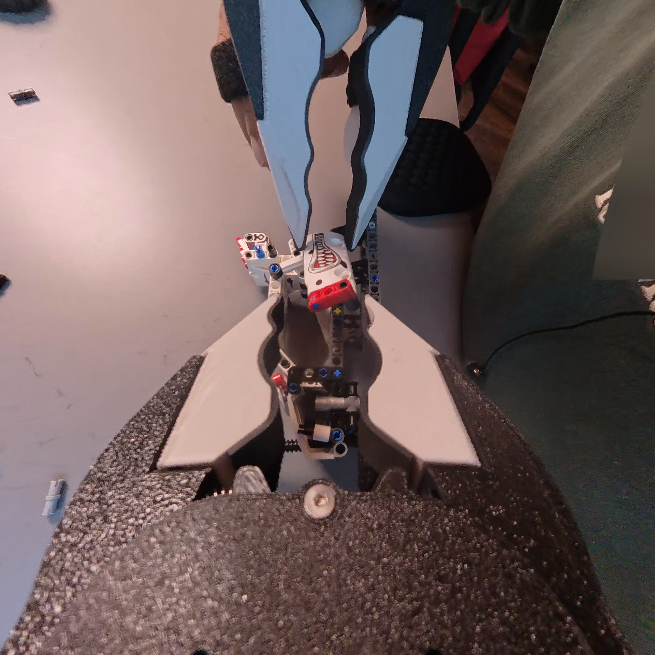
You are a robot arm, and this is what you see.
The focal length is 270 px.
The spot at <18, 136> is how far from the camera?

Somewhere near 19.9 cm.

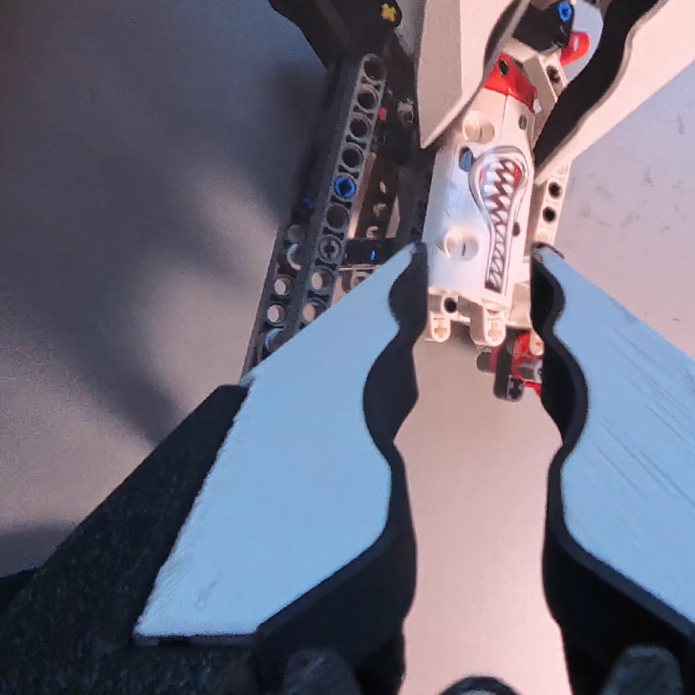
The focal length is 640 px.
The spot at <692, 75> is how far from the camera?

Somewhere near 23.7 cm.

